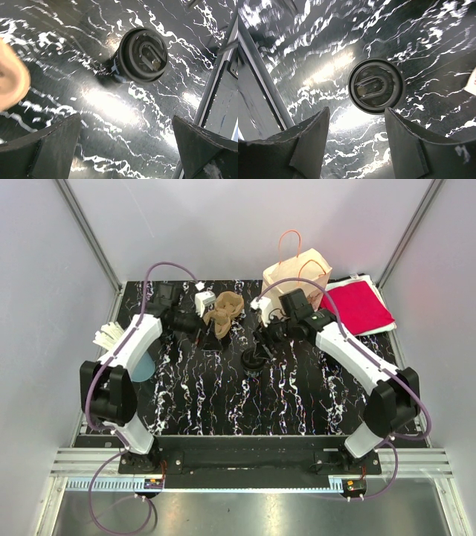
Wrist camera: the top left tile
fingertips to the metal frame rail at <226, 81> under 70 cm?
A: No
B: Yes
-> B
